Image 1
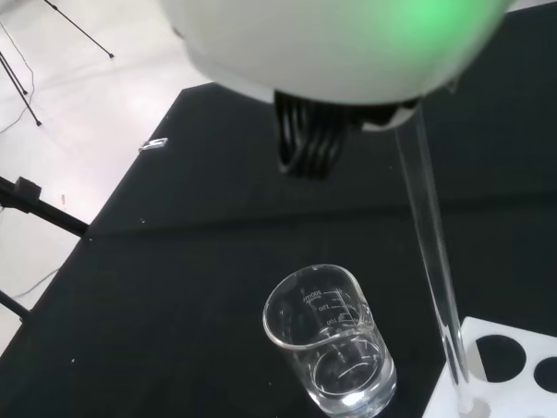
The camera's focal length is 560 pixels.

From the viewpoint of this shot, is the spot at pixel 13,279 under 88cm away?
no
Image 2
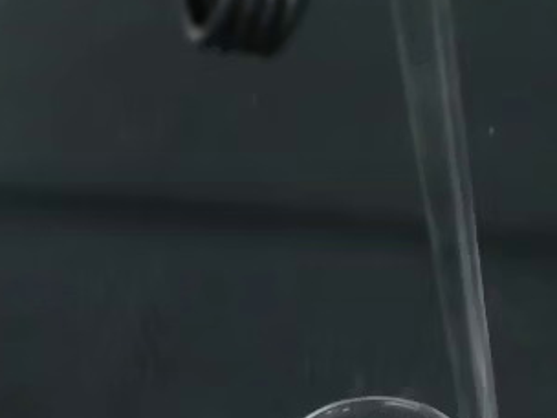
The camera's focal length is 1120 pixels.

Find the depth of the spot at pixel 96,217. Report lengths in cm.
55cm
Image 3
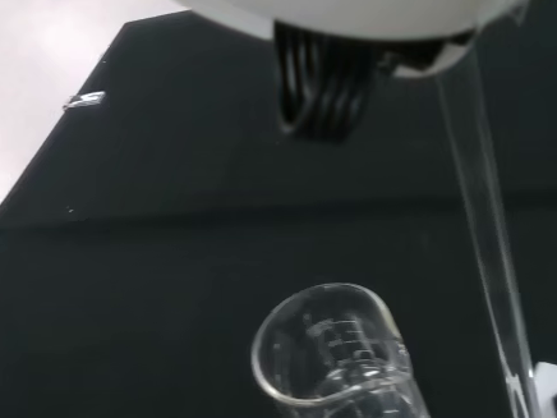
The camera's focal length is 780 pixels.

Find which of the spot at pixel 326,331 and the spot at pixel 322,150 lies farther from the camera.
the spot at pixel 322,150
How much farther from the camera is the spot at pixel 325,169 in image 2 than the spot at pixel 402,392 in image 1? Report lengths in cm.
14cm
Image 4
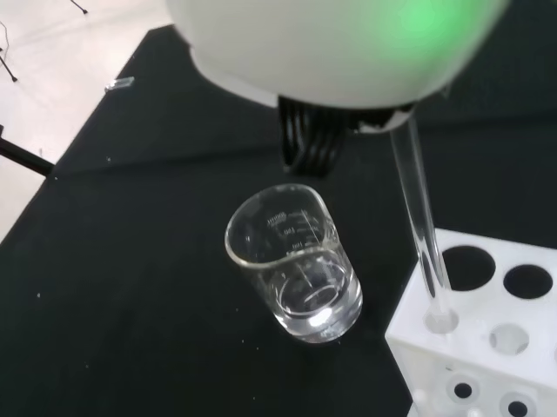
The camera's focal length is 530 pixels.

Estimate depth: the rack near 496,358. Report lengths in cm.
24cm
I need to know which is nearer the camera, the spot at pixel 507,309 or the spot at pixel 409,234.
the spot at pixel 507,309
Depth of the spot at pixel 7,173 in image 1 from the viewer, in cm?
284cm
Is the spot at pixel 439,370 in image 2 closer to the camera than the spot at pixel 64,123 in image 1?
yes
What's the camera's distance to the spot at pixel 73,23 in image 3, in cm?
283cm
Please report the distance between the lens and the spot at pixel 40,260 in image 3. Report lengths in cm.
64cm
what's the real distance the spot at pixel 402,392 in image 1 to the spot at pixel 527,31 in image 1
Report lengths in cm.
47cm
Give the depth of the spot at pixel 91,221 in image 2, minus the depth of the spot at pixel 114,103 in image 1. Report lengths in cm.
-242cm
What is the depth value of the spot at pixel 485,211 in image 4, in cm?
39cm
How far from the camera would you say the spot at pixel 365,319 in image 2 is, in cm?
48cm
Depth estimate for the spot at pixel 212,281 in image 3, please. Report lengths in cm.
55cm
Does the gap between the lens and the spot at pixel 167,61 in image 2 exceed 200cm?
no
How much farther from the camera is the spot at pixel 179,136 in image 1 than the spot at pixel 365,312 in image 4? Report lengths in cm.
44cm
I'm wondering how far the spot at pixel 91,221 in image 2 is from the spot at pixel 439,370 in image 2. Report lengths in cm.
19cm
